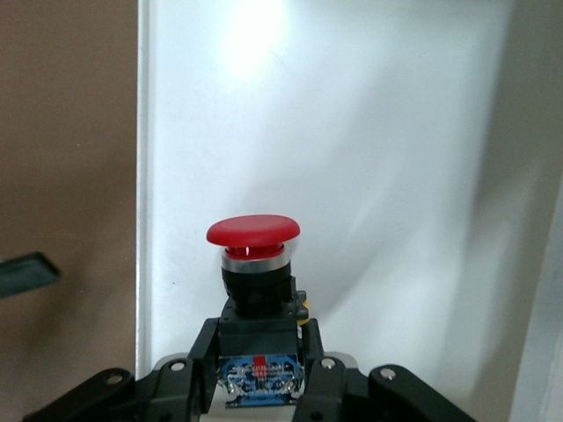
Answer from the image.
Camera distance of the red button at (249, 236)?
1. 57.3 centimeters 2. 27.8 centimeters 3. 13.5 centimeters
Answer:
3
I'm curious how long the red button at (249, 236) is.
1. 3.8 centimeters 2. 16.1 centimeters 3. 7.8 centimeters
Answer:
1
